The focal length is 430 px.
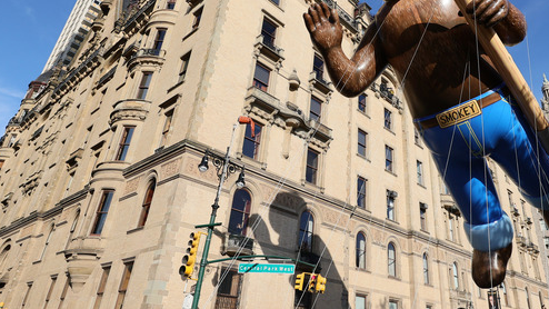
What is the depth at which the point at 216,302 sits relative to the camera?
56.0 ft

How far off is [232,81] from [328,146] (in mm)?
6217

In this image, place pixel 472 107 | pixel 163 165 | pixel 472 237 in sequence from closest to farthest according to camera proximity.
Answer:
1. pixel 472 107
2. pixel 472 237
3. pixel 163 165

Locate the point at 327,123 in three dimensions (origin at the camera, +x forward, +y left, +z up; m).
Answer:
(23.73, -2.97, 1.74)

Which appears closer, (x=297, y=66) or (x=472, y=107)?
(x=472, y=107)

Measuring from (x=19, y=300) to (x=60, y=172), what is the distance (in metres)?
7.42

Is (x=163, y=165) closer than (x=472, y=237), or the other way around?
(x=472, y=237)

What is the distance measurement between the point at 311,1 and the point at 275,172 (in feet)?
38.9

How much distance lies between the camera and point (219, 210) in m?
17.6

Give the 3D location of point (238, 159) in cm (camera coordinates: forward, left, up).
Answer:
(1907, 144, -14)

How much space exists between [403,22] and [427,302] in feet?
74.6

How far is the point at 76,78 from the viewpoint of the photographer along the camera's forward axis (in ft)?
128

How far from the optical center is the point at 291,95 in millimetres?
22769

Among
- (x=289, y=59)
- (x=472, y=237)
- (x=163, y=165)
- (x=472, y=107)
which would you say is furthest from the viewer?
(x=289, y=59)

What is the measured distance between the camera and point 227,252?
56.5 feet

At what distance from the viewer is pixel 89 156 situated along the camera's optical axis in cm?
2620

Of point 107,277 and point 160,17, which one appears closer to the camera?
point 107,277

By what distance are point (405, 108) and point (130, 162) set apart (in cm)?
1724

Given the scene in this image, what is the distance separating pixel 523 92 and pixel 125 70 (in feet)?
88.1

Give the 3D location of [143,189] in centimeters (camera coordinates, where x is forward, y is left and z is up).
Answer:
(1927, 526, -134)

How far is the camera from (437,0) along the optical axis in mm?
4859

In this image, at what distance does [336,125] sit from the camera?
2412 cm

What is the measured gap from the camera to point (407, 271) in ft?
78.9
